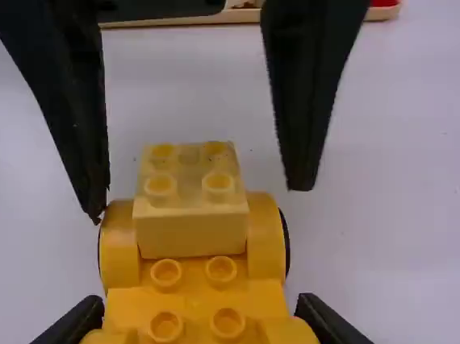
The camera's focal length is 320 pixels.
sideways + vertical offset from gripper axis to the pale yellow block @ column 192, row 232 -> 0.4 centimeters left, 2.4 centimeters up
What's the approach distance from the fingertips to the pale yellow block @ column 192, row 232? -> 0.7 centimeters
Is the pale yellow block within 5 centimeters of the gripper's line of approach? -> yes
